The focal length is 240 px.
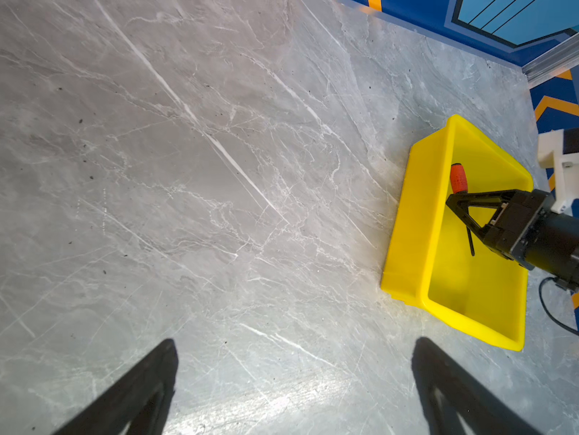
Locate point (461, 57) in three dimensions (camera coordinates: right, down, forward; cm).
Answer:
(34.2, -29.5, 46.4)

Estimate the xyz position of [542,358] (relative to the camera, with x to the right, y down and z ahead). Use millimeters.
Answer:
(452, 233, 419)

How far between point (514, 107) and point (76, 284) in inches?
30.74

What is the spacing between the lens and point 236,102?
29.2cm

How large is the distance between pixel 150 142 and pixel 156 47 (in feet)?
0.337

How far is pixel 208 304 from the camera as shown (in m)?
0.252

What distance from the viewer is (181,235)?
252 millimetres

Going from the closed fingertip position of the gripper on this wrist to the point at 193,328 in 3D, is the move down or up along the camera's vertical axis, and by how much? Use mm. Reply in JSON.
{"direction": "down", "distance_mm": 53}

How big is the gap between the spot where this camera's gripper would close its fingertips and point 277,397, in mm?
211

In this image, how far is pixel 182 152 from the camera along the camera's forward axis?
26.3cm

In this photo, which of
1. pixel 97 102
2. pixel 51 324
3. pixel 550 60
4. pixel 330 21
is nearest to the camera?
pixel 51 324

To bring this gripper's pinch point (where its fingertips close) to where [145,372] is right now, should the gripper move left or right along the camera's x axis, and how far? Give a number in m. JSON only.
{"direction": "left", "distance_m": 0.047}

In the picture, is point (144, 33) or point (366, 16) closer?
point (144, 33)

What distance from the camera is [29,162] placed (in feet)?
0.722

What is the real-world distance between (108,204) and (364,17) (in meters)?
0.439

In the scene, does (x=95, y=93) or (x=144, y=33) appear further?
(x=144, y=33)

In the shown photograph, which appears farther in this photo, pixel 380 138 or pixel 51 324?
pixel 380 138

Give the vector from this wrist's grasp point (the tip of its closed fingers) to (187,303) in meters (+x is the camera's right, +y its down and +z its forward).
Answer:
(-0.103, 0.030, 0.151)

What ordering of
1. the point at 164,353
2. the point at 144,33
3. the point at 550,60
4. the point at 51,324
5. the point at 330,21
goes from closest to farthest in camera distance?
the point at 164,353 < the point at 51,324 < the point at 144,33 < the point at 330,21 < the point at 550,60

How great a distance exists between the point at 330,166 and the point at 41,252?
30.1 cm

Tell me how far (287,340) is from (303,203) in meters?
0.148

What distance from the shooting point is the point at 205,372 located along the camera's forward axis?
0.243 metres

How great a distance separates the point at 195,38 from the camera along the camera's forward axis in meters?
0.286

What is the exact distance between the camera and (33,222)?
21.5 cm

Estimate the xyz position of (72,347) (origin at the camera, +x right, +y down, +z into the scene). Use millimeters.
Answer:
(-182, 102, 213)

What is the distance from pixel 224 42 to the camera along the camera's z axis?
29.7 centimetres

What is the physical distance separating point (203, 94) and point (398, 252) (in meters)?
0.298
